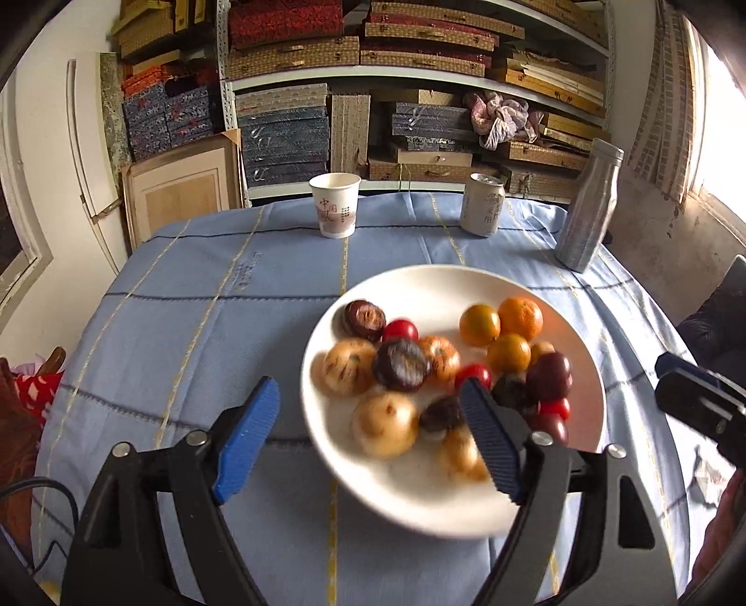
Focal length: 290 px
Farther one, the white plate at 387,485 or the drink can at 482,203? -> the drink can
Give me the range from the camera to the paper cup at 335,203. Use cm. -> 37.1 cm
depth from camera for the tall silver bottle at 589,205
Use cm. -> 30.5 cm
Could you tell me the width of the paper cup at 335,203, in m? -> 0.060 m
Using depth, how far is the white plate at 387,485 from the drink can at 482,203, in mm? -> 384 mm
